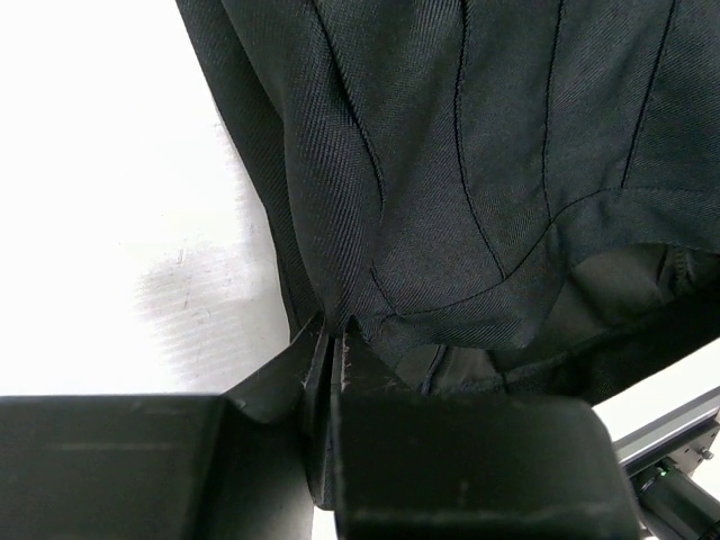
Looking at point 359,95 and point 586,299, what sits nearer the lens is point 359,95.
Taking depth into account, point 546,276 and point 84,162 are 196 millimeters apart.
Point 586,299 and point 359,95 are 180 millimeters apart.
The image puts point 75,207 at a depth of 120 millimeters.
The camera's distance to point 388,187 comes out to 158 millimeters.
Point 546,276 is more remote from the camera than point 84,162 by 99 millimeters.
The distance from the camera to point 438,115 is 157 millimeters.
A straight line from point 75,207 to point 438,115 would be 119 millimeters long.
